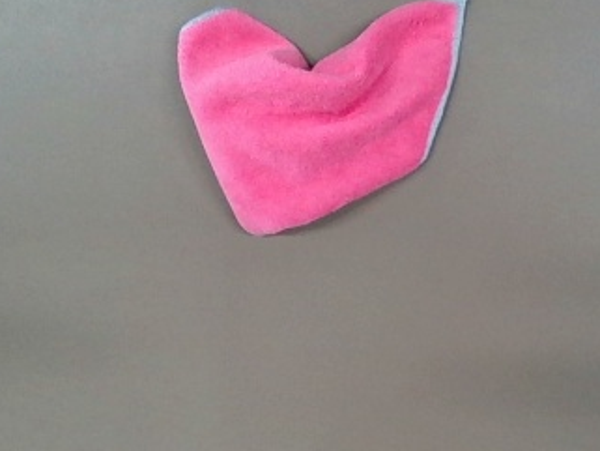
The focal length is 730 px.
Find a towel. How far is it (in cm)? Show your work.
Position in the image: (301, 139)
Edges: (196, 125), (443, 111)
Apparent span = sqrt((443 - 196)**2 + (125 - 111)**2) = 247 px
Real span ~ 18.5 cm
Depth = focal length * real span / apparent span = 730 * 18.5 / 247 = 54.7 cm
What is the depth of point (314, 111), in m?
0.54
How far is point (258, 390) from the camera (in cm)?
60.5
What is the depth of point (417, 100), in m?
0.54
